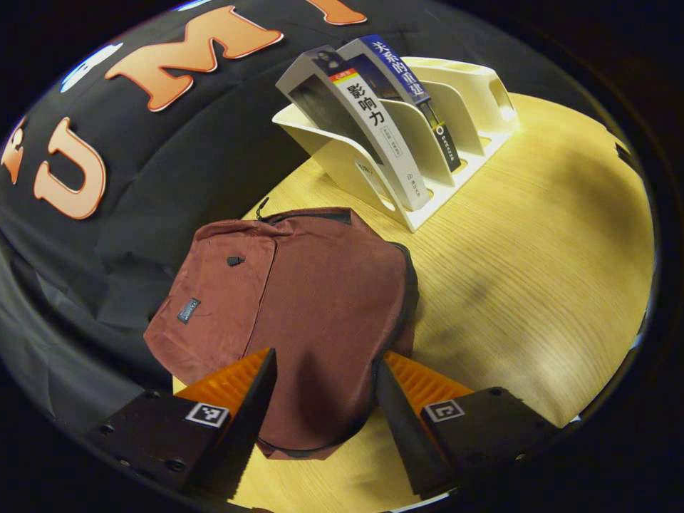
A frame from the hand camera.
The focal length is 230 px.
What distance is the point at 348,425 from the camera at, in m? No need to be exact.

I'd estimate 0.12 m.

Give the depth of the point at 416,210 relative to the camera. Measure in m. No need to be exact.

The camera is 0.26 m from the point at 416,210.

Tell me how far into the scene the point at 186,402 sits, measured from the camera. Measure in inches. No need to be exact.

Approximately 2 in.

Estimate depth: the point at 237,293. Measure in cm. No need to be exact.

Somewhere near 28 cm.

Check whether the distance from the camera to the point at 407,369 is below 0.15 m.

yes

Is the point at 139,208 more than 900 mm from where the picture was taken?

no

